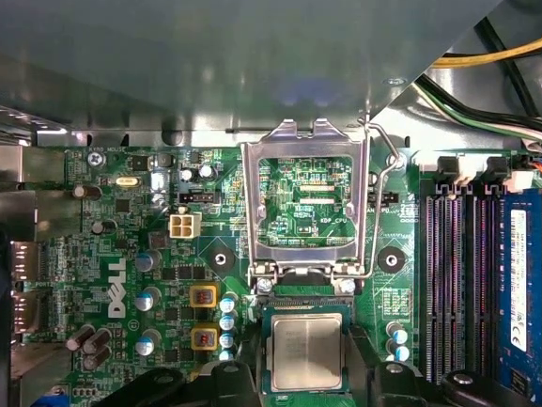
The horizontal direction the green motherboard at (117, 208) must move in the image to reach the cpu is right.
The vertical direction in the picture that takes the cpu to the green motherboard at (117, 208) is up.
